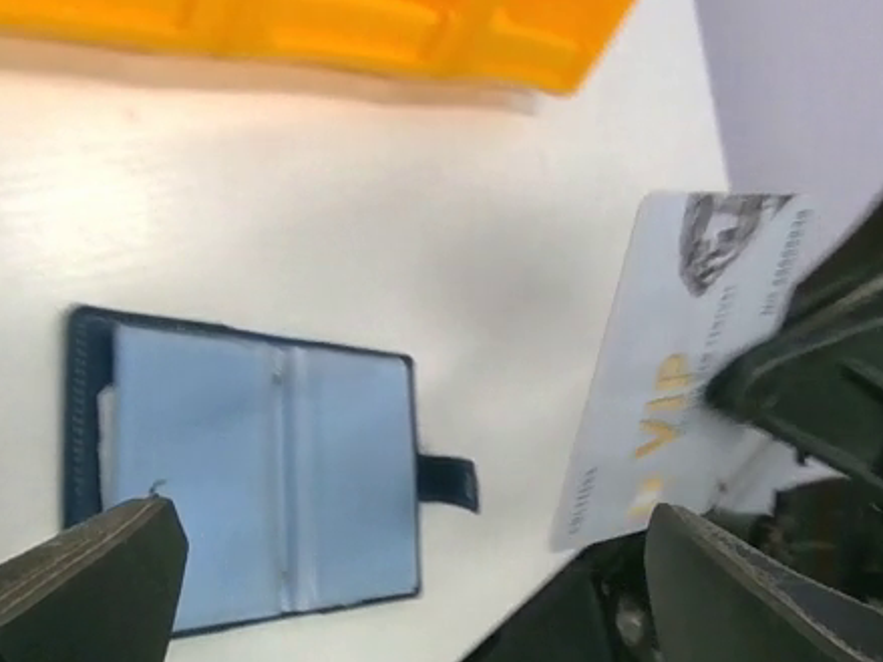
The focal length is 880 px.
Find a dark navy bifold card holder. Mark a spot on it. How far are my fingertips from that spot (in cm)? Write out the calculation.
Where the fingertips would meet: at (410, 517), depth ≈ 14.9 cm
Dark navy bifold card holder: at (252, 425), depth ≈ 30.4 cm
Ahead = object depth − fingertip depth = 30.4 − 14.9 = 15.5 cm
Right of the fingertips ≈ -6.0 cm
Down from the fingertips ≈ -1.5 cm
Straight-line distance = √(ahead² + right² + down²) = √(15.5² + (-6.0)² + (-1.5)²) = 16.7 cm
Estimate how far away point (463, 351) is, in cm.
41.6
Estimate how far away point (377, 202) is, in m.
0.375
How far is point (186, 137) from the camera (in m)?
0.299
